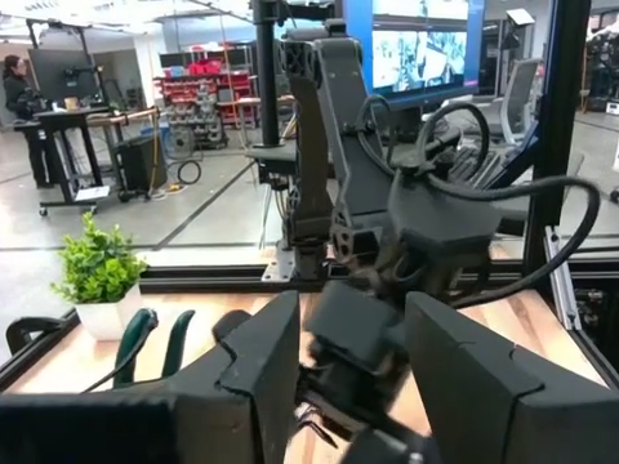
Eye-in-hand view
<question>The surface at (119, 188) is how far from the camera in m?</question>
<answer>4.16</answer>
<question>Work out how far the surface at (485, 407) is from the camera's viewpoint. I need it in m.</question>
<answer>0.07</answer>
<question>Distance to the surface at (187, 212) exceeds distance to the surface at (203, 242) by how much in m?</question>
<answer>0.72</answer>
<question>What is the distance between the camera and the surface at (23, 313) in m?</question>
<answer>2.35</answer>
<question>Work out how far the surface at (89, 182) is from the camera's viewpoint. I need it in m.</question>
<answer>4.22</answer>
